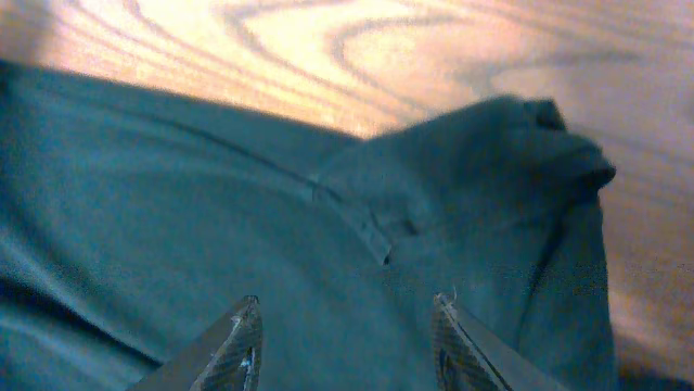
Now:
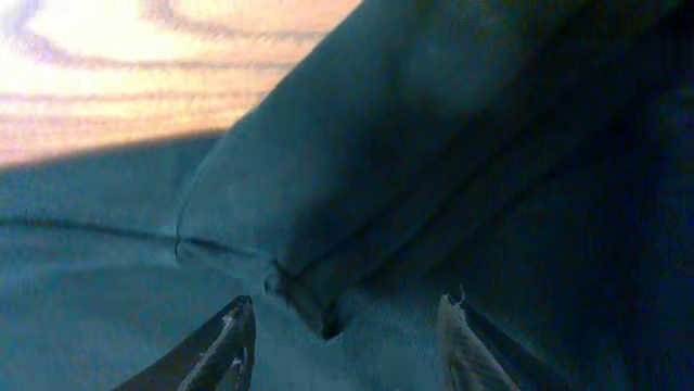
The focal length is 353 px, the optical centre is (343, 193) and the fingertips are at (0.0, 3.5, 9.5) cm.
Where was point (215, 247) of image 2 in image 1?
[336, 196]
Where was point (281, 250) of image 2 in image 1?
[373, 213]
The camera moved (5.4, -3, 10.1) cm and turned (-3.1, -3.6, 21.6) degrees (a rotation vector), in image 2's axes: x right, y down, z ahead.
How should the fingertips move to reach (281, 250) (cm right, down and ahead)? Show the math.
In image 1: (373, 213)
Lens distortion: small
Without the rotation = (373, 213) rotated by (3.1, 3.6, -21.6) degrees = (397, 178)
Disparity in x = 397 - 281 = 116 px
Pixels from centre = 397 - 343 = 54 px
Depth = (focal length · move right - pixels from centre · move ahead) / disparity = (353 · 5.4 - 54 · 10.1) / 116 = (1906.2 - 545.4) / 116 = 1360.8 / 116 = 11.7 cm
Right of the camera = (x - centre x) · depth / focal length = (281 - 343) · 11.7 / 353 = -2.1 cm
Down from the camera = (y - centre y) · depth / focal length = (250 - 193) · 11.7 / 353 = 1.9 cm
Offset = (right, down, depth) - fingertips = (-2.1, 1.9, 11.7) - (0.0, 3.5, 9.5) = (-2.1, -1.6, 2.2) cm
If I closed now, would that point be between the fingertips? no
